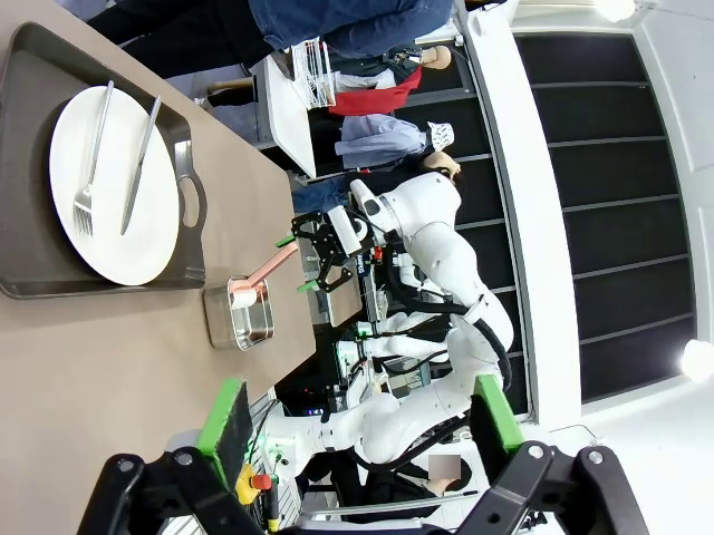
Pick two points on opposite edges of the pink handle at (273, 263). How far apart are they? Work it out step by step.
True size ≈ 12.9 cm
Opposite edges: (236, 290), (297, 247)
Apparent size = √((297 − 236)² + (290 − 247)²) = 75 px
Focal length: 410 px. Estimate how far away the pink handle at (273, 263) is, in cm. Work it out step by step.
Depth = focal length × true size / apparent size = 410 × 12.9 / 75 = 70.5 cm
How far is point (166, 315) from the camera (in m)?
0.53
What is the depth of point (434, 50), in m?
2.23
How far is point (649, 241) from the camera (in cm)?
421.0
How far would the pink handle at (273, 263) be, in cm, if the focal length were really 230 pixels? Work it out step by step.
Depth = focal length × true size / apparent size = 230 × 12.9 / 75 = 39.6 cm
